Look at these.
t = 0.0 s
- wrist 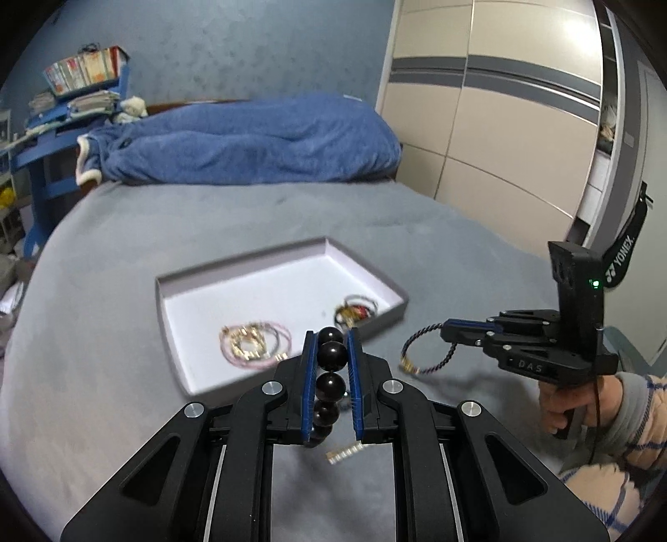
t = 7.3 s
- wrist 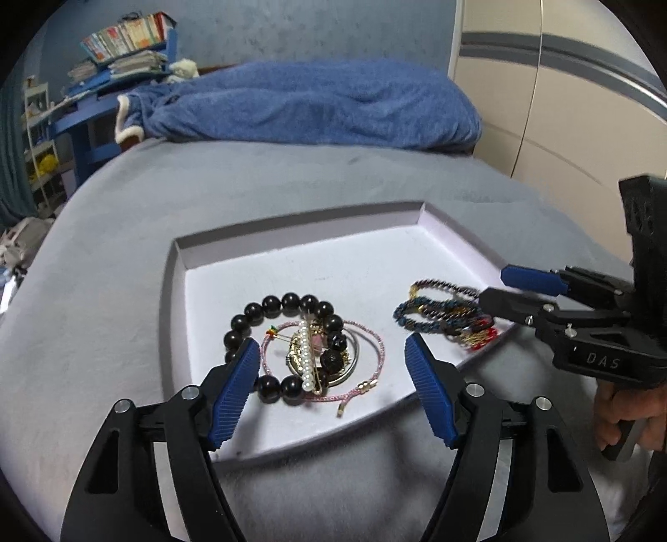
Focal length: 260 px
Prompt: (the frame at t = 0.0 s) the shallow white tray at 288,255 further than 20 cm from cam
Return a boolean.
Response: true

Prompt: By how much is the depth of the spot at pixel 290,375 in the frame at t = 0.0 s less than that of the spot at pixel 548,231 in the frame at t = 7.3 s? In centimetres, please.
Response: 32.8 cm

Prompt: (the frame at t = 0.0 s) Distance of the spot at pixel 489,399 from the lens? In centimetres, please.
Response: approx. 23.6 cm

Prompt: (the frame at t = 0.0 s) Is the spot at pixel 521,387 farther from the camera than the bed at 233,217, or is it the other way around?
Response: the bed at 233,217

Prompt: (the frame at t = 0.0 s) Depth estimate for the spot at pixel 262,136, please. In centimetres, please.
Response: approx. 89.4 cm

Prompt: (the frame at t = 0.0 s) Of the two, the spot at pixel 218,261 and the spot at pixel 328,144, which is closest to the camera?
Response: the spot at pixel 218,261

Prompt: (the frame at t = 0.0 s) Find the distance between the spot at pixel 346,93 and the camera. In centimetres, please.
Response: approx. 163.5 cm

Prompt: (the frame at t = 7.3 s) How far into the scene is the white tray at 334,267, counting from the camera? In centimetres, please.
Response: approx. 24.1 cm

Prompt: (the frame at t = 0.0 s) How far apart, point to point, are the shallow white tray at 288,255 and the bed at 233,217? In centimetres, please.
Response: approx. 23.9 cm

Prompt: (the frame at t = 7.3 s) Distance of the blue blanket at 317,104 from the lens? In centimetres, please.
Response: approx. 72.4 cm

